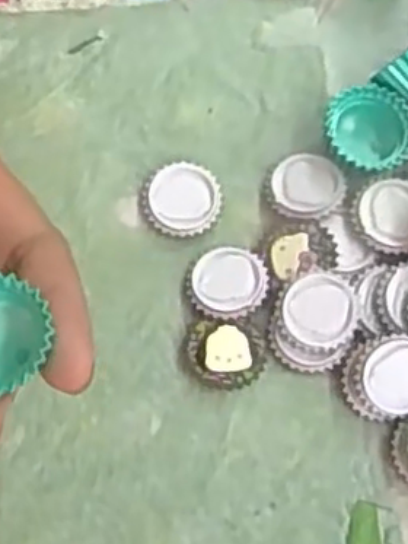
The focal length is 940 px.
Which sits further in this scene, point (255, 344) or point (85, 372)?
point (255, 344)

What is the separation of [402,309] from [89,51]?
0.150 metres

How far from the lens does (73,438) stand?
0.315 m

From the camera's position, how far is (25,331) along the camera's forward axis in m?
0.256

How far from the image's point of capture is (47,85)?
355 millimetres

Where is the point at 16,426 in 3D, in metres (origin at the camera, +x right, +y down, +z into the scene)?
(-0.063, 0.052, 0.313)

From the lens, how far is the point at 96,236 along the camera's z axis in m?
0.340

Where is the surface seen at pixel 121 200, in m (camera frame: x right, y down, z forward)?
(-0.030, -0.026, 0.343)

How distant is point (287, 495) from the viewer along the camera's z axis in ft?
1.038

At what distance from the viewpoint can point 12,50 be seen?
358mm

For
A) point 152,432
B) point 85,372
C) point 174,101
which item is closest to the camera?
point 85,372

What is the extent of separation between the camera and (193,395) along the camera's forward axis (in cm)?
32.4

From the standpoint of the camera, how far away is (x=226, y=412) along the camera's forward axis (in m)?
0.323

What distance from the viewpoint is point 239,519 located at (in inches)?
12.28

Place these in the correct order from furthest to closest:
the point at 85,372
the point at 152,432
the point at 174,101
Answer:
the point at 174,101 > the point at 152,432 > the point at 85,372

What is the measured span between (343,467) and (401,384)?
34 millimetres

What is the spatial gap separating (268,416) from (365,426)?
33mm

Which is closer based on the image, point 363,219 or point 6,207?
point 6,207

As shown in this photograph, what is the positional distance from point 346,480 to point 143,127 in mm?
147

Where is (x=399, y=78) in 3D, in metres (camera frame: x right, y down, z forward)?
(0.069, -0.068, 0.347)

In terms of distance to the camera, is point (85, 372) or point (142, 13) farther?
point (142, 13)

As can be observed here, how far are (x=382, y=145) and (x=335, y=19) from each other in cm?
5.6

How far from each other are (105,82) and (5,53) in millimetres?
40
